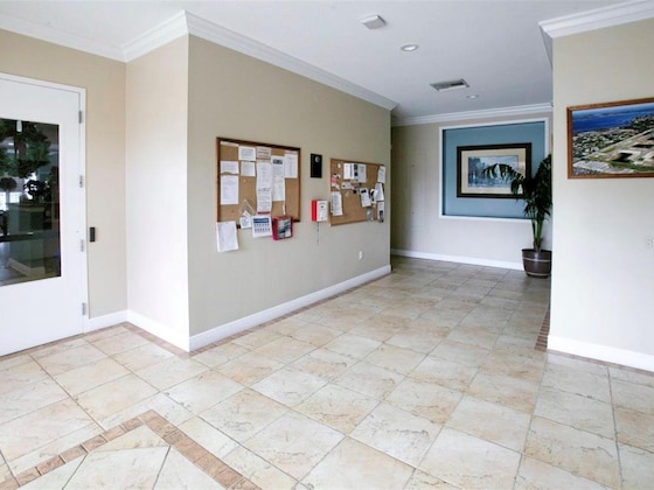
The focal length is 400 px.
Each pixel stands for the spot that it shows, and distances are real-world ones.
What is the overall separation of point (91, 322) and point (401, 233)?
18.8 ft

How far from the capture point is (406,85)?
5204 millimetres

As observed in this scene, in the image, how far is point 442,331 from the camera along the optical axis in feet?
12.7

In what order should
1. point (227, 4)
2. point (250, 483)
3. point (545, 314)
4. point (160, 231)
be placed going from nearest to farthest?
point (250, 483), point (227, 4), point (160, 231), point (545, 314)

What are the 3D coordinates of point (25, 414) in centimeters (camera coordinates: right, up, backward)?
(-184, -103, -247)

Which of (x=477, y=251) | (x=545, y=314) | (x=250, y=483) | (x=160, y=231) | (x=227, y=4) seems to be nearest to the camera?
(x=250, y=483)

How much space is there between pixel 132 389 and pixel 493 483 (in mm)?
2298

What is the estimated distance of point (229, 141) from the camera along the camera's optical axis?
3.58 m

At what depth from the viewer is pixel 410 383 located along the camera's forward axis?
2864 mm

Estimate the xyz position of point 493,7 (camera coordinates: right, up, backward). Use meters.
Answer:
(1.25, 1.78, -3.03)

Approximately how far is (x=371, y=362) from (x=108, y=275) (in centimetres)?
267

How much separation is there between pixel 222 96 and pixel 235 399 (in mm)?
2487

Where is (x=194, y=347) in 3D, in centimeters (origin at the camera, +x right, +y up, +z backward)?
(-113, -87, -344)

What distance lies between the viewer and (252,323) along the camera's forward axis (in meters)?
3.99

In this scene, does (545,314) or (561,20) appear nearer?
(561,20)

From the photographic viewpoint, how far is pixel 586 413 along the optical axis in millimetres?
2472

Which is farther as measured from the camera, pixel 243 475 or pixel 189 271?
pixel 189 271

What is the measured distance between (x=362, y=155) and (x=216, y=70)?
2553 millimetres

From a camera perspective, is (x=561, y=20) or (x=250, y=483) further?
(x=561, y=20)

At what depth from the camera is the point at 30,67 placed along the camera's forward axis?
3.31 meters

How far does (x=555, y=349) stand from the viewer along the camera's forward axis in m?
3.43

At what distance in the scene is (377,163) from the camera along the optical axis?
592cm

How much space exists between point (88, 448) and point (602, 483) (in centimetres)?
256
